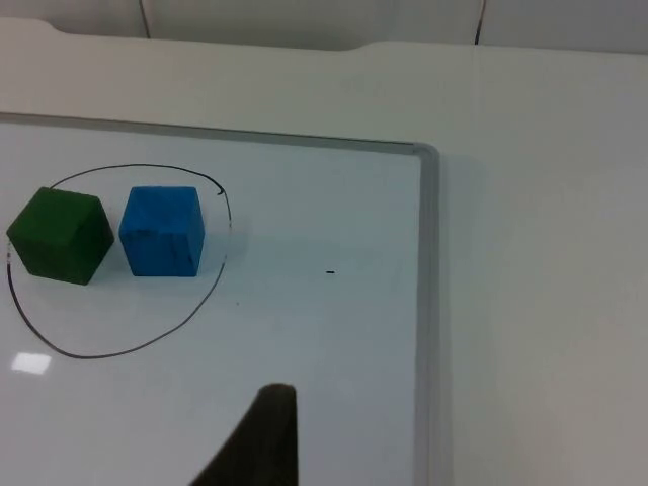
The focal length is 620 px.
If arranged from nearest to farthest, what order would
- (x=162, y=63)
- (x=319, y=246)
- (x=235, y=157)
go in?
1. (x=319, y=246)
2. (x=235, y=157)
3. (x=162, y=63)

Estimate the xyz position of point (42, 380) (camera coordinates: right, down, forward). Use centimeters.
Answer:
(-19.2, 8.2, 42.6)

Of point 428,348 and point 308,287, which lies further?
point 308,287

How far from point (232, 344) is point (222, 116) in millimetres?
282

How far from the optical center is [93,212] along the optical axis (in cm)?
46.6

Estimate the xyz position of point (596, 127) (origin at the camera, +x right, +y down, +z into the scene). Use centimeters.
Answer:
(27.4, -13.3, 62.2)

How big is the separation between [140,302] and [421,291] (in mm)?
215

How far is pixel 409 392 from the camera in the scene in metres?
0.420

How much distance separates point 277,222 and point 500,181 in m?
0.209

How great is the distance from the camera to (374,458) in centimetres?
38.9

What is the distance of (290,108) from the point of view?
642mm

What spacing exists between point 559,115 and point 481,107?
3.07 inches

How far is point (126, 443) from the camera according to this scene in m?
0.396

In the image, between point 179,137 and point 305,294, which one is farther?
point 179,137

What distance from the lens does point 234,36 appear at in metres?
0.762

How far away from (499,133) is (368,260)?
0.221m

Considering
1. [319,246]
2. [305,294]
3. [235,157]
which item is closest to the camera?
[305,294]

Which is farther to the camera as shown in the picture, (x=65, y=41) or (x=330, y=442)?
(x=65, y=41)

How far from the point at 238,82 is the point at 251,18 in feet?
0.385

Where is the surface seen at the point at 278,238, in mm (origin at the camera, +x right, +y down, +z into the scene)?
(-37, -18, 514)

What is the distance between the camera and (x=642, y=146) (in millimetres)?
601

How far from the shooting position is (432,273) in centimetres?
49.0

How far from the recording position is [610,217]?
1.762ft
